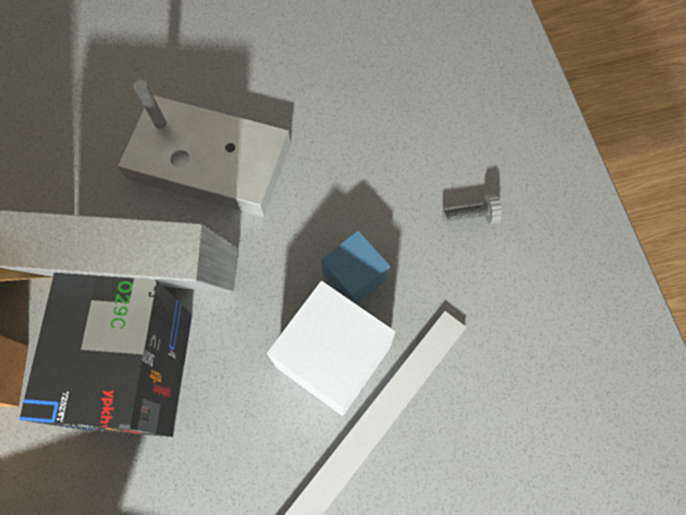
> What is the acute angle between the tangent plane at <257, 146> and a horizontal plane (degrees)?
0°
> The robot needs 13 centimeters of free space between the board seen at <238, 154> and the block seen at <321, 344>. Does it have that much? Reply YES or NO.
NO
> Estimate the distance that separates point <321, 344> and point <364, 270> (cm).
6 centimeters
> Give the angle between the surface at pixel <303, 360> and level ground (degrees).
0°
